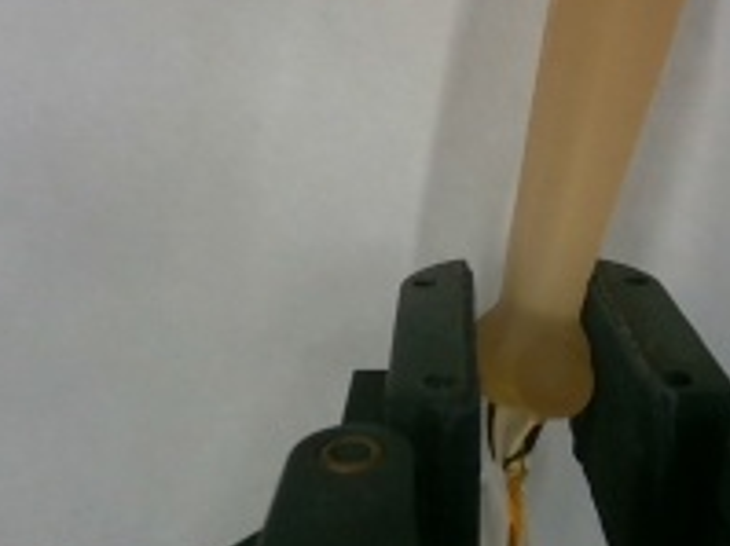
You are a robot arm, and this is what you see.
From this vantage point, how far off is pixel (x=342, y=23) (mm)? around 129 mm
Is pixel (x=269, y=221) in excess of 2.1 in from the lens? yes
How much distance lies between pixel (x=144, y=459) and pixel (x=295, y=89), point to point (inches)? around 2.5 in
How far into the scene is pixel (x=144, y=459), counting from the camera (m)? around 0.127 m
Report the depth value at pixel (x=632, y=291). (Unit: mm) around 89 mm
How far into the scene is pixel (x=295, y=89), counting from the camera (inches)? around 5.1 in
